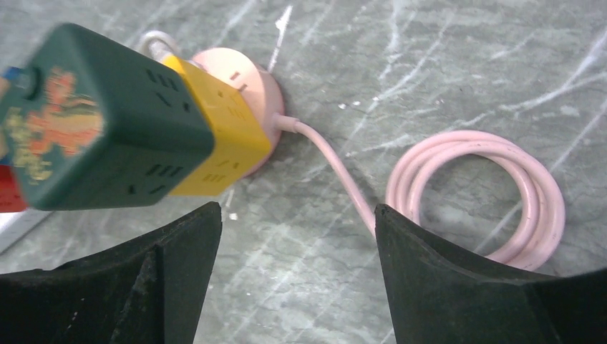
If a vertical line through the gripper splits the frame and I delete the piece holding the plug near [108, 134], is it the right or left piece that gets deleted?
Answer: left
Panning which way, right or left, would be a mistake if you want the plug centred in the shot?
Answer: right
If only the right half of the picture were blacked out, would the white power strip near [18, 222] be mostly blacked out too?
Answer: no
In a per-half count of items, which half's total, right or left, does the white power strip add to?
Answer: left
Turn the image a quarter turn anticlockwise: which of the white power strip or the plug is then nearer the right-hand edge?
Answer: the white power strip
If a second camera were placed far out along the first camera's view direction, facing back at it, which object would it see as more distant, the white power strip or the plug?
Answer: the plug
